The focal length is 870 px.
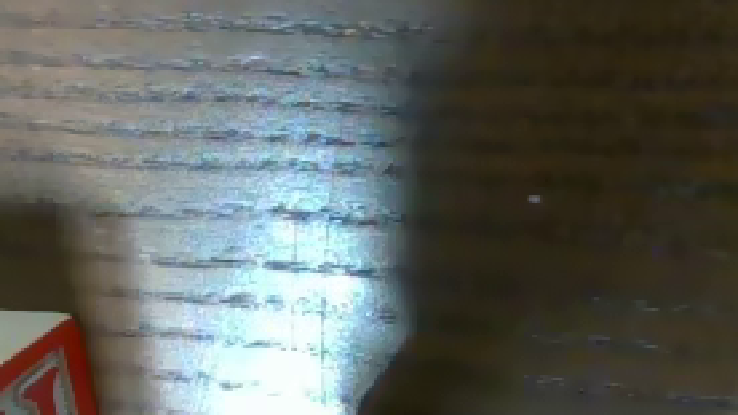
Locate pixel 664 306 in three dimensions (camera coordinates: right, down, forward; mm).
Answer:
(29, 10, 85)

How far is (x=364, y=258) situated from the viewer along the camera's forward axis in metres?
0.092

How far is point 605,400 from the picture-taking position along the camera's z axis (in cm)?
9.0

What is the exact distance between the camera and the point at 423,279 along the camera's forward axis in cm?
9.1

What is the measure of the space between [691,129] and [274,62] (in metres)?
0.041

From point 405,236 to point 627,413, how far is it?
2.9 centimetres

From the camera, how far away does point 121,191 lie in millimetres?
97

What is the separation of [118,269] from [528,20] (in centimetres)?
5.4

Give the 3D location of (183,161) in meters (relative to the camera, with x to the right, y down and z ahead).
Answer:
(-0.021, -0.005, 0.095)

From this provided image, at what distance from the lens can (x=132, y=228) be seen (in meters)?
0.098

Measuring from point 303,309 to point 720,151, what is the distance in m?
0.045

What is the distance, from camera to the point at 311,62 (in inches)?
3.46

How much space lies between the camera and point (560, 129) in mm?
83

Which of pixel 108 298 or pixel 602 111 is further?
pixel 108 298

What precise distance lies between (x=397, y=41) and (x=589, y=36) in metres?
0.018

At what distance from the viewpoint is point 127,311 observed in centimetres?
10.2

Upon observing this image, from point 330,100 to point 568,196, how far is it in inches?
1.00

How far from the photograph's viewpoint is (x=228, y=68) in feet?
0.294

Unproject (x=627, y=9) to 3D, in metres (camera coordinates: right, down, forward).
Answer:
(0.023, -0.018, 0.078)

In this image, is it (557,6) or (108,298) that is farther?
(108,298)
